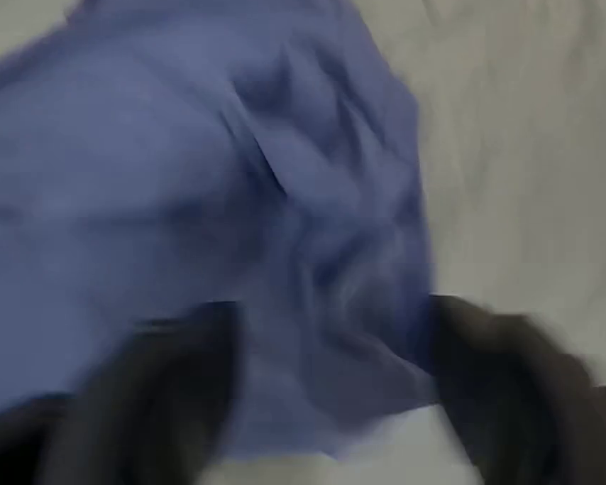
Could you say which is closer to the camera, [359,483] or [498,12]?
[359,483]

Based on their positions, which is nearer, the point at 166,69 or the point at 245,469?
the point at 245,469

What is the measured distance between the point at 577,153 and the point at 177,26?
242 mm

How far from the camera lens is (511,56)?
20.9 centimetres

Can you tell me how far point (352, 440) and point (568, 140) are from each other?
0.621ft

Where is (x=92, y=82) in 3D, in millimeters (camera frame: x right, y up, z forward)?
(-130, 88, 210)

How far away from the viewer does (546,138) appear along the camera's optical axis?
0.189 m

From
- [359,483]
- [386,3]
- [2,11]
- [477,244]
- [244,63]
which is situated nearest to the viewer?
[359,483]

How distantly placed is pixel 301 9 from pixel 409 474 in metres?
0.246

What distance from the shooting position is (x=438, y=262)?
0.184 m

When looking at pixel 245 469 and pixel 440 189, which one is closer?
pixel 245 469

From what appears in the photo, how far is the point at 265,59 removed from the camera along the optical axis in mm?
200

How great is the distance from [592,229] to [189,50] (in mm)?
239

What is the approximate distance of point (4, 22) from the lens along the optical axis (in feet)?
1.135

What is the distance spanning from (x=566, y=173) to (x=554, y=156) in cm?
1.2

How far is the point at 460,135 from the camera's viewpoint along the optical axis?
0.200m

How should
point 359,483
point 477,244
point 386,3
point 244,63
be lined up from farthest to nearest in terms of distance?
1. point 386,3
2. point 244,63
3. point 477,244
4. point 359,483

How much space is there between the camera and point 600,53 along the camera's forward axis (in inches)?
7.73

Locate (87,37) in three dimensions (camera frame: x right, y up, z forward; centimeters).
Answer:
(-14.9, 12.6, 22.2)

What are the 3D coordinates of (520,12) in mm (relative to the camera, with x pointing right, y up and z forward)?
(152, 152, 218)

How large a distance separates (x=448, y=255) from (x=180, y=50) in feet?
0.596

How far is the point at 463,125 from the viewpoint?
0.201 meters

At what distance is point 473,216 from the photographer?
0.610 ft
